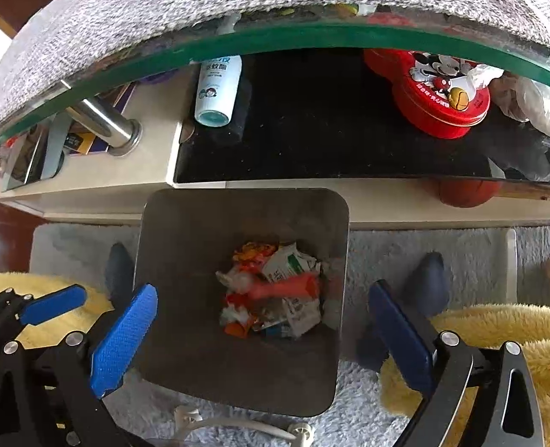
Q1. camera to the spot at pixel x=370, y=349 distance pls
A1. 37.3 cm

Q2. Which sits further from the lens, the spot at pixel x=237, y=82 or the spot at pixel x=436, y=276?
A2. The spot at pixel x=436, y=276

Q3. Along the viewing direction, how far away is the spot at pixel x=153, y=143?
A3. 26.3 cm

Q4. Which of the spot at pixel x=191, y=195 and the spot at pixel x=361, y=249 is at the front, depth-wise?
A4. The spot at pixel x=191, y=195

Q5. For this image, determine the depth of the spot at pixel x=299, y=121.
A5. 24.8 cm

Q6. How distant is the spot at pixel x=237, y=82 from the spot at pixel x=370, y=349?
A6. 42.4 cm

